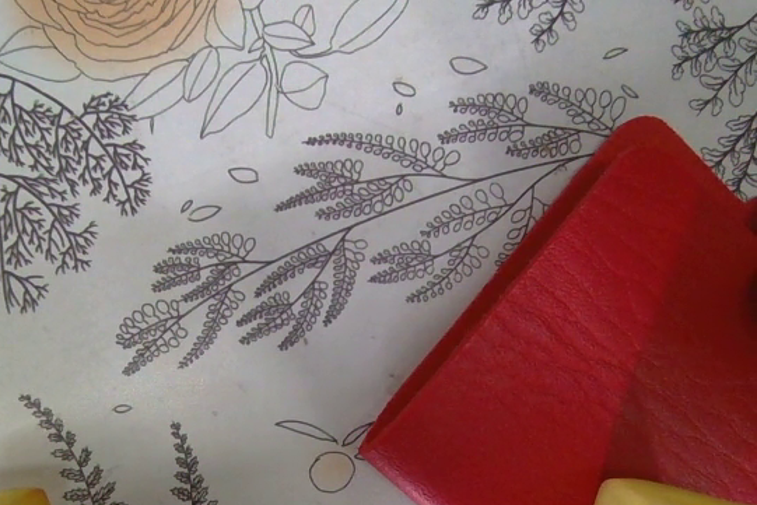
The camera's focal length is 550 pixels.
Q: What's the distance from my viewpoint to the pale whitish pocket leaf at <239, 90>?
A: 0.102 meters
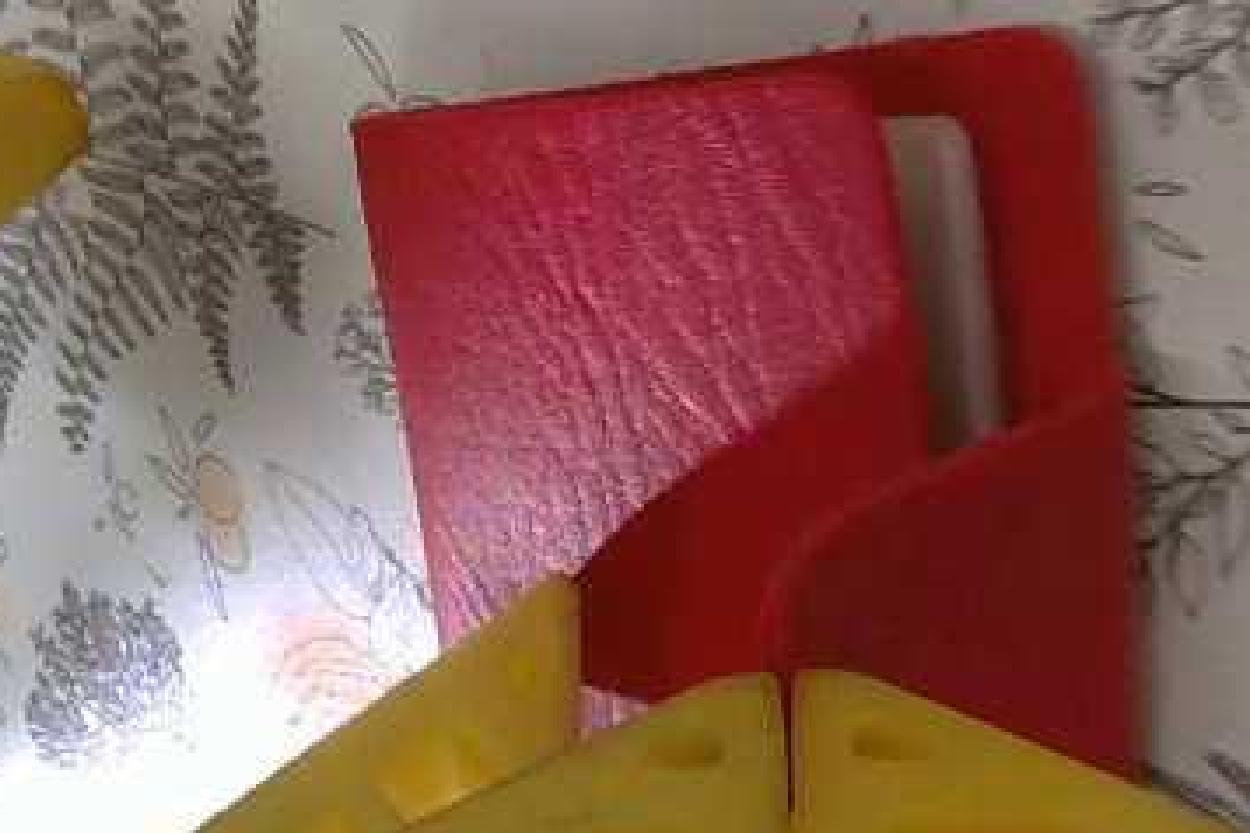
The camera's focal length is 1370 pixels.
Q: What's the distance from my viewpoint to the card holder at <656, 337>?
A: 0.130 meters
